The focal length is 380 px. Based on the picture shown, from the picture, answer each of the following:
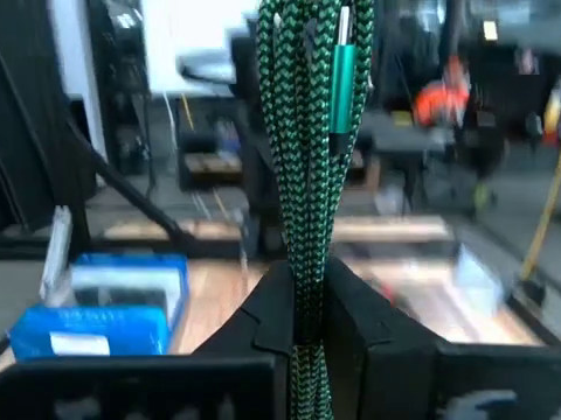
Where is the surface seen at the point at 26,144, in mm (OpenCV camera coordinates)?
(-1775, -462, 2565)

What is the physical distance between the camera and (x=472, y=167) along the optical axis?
2.979 meters

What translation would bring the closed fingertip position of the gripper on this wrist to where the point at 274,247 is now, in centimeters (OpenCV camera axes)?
(-1.9, 5.1, 58.6)

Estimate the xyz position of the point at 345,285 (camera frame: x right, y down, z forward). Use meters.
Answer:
(0.015, 0.017, 0.086)

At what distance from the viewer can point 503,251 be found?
2.454m

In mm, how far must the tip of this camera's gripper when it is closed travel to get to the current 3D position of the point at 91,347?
414

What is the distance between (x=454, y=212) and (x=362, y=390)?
327.0 cm

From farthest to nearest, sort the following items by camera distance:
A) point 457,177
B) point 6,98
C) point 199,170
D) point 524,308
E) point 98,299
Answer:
point 457,177 → point 6,98 → point 199,170 → point 524,308 → point 98,299

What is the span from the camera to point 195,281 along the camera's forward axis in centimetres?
64.0

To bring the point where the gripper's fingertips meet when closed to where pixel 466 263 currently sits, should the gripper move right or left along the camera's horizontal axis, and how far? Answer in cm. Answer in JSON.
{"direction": "right", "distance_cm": 28.4}

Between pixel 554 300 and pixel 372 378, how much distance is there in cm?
241.6

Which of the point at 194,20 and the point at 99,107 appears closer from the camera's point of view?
the point at 194,20

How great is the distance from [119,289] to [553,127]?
2534mm

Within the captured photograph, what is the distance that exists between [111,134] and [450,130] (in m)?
2.884

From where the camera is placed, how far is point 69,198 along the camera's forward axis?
2.082ft

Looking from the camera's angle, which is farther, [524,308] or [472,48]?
[472,48]

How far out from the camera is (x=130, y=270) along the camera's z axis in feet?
1.809

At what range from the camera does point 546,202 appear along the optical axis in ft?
10.683

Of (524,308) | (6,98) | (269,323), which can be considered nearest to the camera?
(269,323)

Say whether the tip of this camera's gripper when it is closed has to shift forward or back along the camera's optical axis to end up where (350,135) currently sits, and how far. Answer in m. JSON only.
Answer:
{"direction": "back", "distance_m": 0.023}

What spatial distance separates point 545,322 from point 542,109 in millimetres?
1990

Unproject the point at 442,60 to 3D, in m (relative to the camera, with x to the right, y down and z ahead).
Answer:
(1.435, -1.335, 3.393)

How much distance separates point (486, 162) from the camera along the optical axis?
113.84 inches

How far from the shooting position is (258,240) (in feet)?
2.301

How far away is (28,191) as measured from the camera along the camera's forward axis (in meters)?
2.571

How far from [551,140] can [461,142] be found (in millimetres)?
527

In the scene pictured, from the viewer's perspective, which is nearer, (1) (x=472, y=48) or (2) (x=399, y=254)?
(2) (x=399, y=254)
